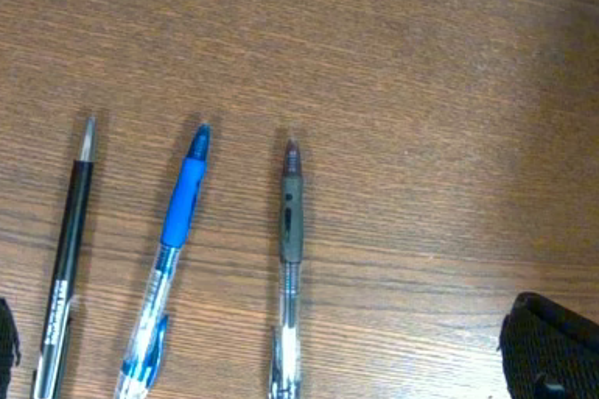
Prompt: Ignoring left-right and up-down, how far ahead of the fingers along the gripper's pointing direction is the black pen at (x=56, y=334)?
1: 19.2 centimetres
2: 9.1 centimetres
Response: 2

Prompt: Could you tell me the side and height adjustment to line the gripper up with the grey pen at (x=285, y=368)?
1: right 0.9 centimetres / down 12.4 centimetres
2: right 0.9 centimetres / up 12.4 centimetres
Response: 1

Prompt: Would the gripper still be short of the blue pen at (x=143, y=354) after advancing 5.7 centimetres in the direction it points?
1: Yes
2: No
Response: 1

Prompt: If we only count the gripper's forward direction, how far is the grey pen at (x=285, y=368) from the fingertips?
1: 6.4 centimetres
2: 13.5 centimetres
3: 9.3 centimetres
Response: 3

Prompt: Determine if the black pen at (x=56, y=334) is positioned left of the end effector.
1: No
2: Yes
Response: 2

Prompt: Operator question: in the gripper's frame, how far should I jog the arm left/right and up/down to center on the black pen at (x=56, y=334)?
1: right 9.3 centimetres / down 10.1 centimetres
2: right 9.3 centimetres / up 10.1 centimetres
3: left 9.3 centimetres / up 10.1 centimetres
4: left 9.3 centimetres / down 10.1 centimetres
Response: 4

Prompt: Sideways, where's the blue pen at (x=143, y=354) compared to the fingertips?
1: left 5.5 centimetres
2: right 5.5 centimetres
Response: 1

